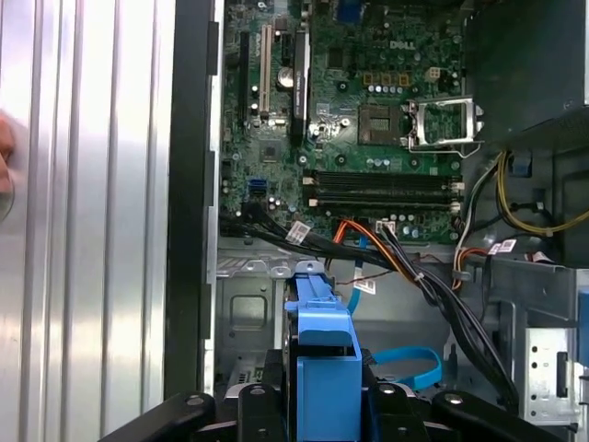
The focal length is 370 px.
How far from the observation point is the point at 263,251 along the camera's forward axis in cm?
36.2

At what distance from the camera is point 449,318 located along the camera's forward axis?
0.954 ft

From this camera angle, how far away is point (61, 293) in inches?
14.55

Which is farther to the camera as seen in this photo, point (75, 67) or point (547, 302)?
point (75, 67)

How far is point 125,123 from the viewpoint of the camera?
377 millimetres

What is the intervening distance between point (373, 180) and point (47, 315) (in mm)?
356

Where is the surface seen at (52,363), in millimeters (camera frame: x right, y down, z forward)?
(-244, 140, 367)

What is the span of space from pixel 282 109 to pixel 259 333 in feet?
0.749

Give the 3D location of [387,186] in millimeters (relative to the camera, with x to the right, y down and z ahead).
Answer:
(95, -38, 362)

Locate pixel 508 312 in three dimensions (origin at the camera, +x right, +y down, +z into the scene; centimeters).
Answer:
(21.7, 8.8, 36.4)

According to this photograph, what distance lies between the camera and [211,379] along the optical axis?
0.692 ft

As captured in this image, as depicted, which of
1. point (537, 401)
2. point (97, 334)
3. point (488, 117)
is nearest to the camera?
point (537, 401)

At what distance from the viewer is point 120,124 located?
14.81 inches

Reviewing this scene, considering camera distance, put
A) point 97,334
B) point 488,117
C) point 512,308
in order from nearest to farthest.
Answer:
point 512,308, point 488,117, point 97,334

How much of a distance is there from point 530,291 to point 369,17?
293mm

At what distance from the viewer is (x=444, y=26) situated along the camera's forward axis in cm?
37.3

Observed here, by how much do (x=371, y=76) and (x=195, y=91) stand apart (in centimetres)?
22.0

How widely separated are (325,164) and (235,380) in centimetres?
22.7

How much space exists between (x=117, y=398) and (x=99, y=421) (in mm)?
29

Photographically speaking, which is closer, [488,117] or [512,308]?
[512,308]

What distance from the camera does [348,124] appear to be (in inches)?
14.46

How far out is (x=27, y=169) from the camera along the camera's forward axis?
37.0 centimetres

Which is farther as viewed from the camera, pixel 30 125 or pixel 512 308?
pixel 30 125
